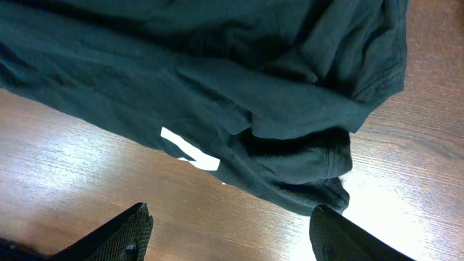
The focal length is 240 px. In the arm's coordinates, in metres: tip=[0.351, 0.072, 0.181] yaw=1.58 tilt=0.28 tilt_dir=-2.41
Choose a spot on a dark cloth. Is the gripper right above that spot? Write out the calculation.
Dark cloth: at (262, 75)
Where the gripper would land: (257, 135)
Offset right in the image: about 0.004 m
Offset up in the image: about 0.056 m
Image right, in the arm's axes = (cos(yaw), sin(yaw)) = (cos(1.58), sin(1.58)) = (-0.009, 1.000)
Image up, in the arm's axes = (-sin(yaw), cos(yaw)) = (-1.000, -0.009)
Move = offset right * image right + offset up * image up = 0.004 * (-0.009, 1.000) + 0.056 * (-1.000, -0.009) = (-0.056, 0.003) m
Target = tip + move = (0.351, 0.072) + (-0.056, 0.003) = (0.295, 0.075) m
Distance to move = sqrt((-0.056)^2 + 0.003^2) = 0.056 m
Lined up (within 0.02 m)? 0.056 >= 0.02, so no
